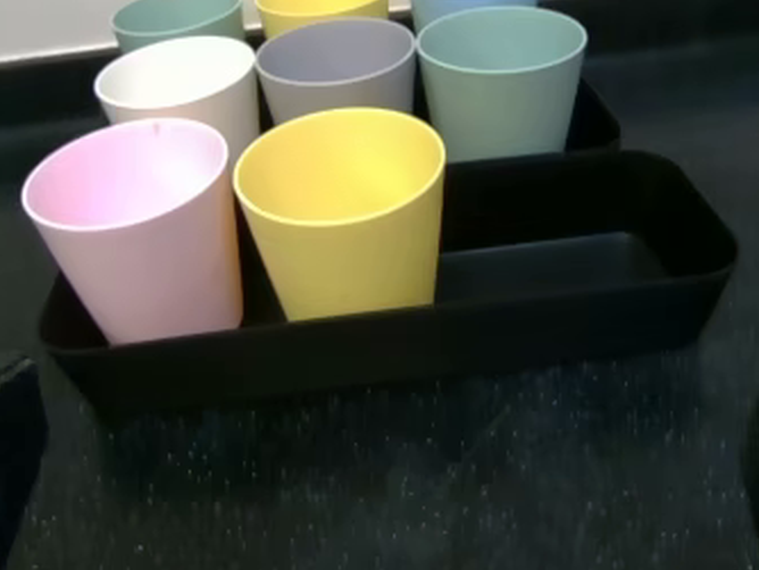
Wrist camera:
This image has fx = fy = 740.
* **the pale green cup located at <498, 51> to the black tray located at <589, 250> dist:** 11 cm
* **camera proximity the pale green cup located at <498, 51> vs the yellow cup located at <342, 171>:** The yellow cup
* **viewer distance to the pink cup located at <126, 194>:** 30 cm
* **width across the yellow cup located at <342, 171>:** 7 cm
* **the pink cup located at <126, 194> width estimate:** 6 cm
